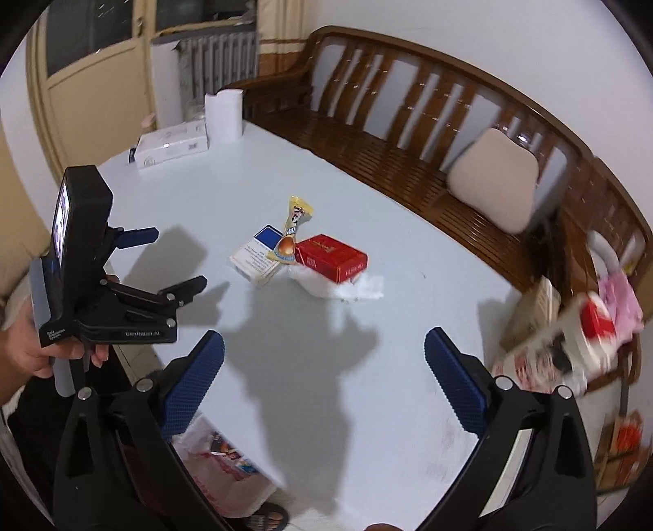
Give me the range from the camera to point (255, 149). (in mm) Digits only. 530
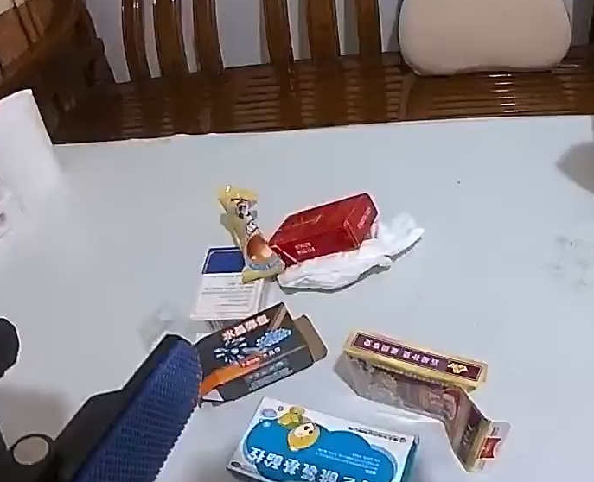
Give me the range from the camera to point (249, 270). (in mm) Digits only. 436
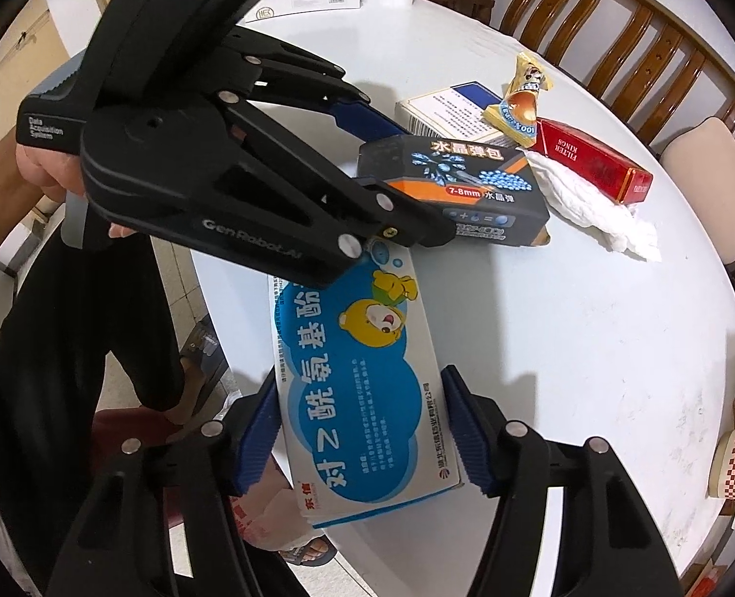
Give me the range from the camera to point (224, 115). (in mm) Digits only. 70
